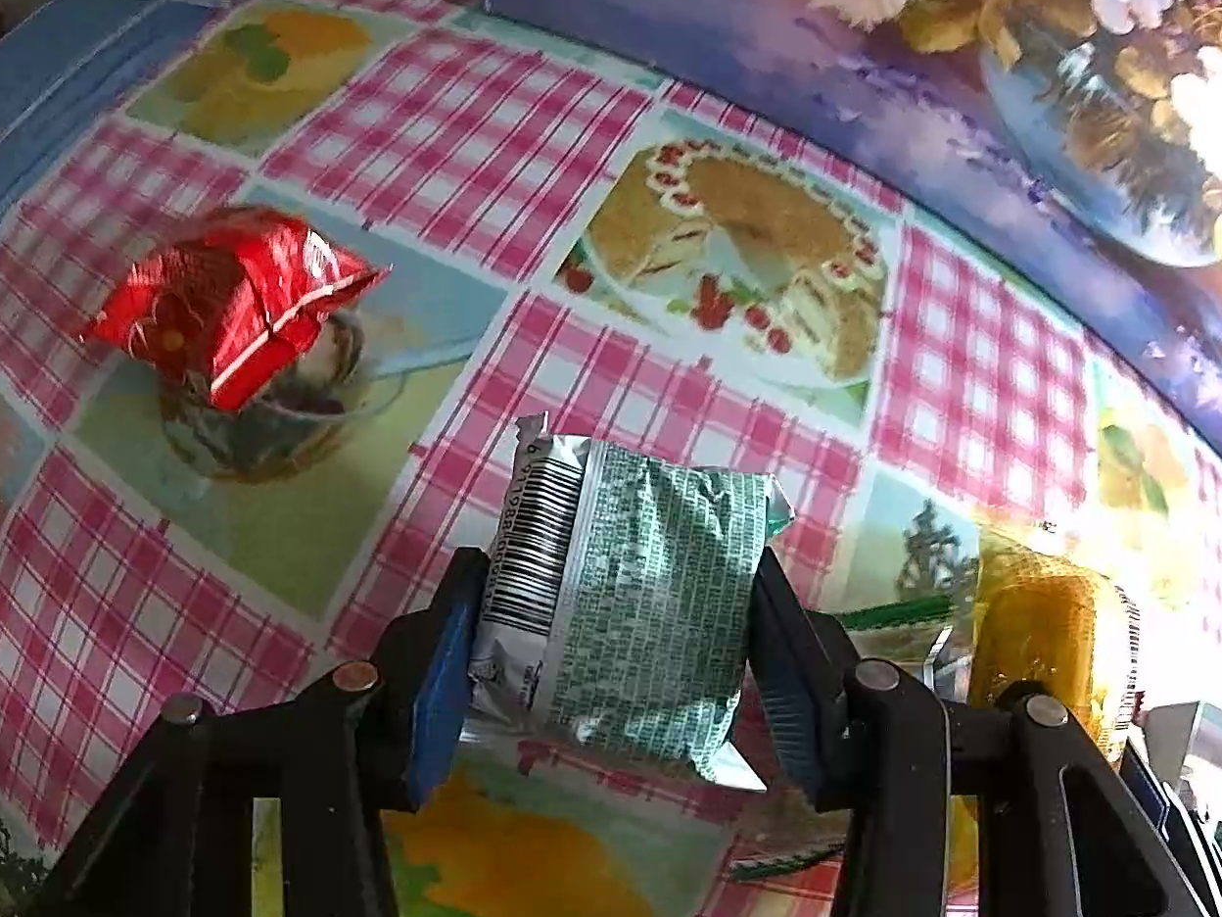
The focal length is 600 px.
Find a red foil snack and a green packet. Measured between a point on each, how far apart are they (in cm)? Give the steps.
Red foil snack: pixel (221, 308), depth: about 12.5 cm
Green packet: pixel (624, 559), depth: about 10.5 cm
Offset across the image: about 11.1 cm
Depth offset = 12.5 - 10.5 = 2.0 cm
Straight-line distance = sqrt(offset across the image^2 + depth offset^2) = sqrt(11.1^2 + 2.0^2) = 11.3 cm
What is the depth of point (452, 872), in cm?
11.6
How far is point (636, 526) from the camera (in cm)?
10.8
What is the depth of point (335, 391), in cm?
16.3
